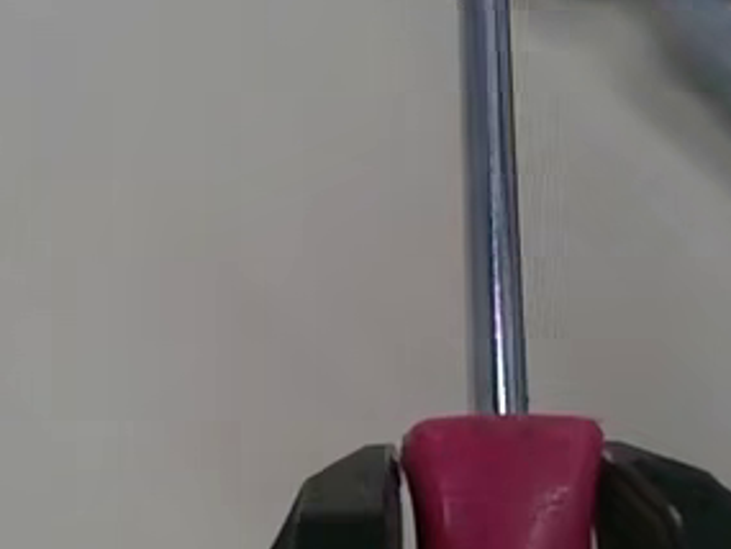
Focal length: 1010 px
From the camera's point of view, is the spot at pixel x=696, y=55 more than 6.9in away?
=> yes
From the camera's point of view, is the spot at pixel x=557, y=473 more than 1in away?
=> yes
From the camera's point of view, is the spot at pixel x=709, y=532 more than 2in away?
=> yes
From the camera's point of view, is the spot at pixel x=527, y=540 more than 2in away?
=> yes
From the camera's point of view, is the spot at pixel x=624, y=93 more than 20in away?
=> no
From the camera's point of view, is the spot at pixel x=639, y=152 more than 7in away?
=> yes
